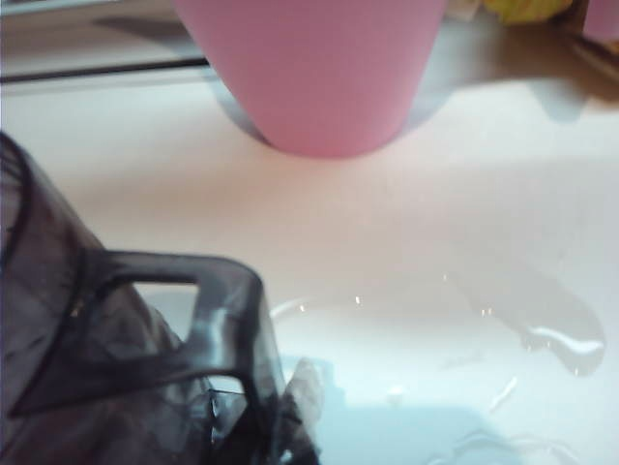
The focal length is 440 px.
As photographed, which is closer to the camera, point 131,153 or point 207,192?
point 207,192

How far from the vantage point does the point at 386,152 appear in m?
0.223

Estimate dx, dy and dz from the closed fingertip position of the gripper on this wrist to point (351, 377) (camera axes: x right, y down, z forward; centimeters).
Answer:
(2.1, 1.3, 5.6)

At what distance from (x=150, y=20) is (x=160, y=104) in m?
0.142

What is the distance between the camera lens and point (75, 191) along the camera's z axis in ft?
0.807

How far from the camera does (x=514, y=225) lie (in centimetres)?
18.2

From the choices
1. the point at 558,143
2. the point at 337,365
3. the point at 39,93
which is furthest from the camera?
the point at 39,93

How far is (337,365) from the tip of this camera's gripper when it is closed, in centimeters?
6.3

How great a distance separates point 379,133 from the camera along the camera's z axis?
8.48 inches

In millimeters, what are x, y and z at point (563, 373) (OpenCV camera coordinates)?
(79, 45, 141)

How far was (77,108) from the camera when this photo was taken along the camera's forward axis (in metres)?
0.307

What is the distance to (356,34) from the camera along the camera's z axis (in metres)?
0.167

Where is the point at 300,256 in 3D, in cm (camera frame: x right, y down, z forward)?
(-0.6, 1.1, 19.0)

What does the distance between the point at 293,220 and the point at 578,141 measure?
13.8 centimetres

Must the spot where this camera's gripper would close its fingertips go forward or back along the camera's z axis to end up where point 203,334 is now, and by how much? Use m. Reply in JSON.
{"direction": "back", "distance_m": 0.030}

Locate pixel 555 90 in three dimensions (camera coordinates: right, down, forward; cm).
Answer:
(12.7, -7.4, 23.3)

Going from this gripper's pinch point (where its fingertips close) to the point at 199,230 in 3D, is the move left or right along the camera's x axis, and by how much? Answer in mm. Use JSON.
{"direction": "left", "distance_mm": 46}

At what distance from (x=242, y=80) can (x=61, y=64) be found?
244mm

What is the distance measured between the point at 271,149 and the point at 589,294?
0.532 feet

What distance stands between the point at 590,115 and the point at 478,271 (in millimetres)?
112

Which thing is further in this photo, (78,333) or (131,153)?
(131,153)

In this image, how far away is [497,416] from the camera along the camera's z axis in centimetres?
13.6

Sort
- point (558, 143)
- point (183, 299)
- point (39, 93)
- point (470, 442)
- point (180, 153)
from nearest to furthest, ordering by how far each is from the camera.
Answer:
point (470, 442)
point (183, 299)
point (558, 143)
point (180, 153)
point (39, 93)

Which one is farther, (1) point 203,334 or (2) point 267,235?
(2) point 267,235

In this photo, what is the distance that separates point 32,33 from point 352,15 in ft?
1.296

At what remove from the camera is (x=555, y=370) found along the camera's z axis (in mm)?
142

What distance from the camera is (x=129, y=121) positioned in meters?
0.284
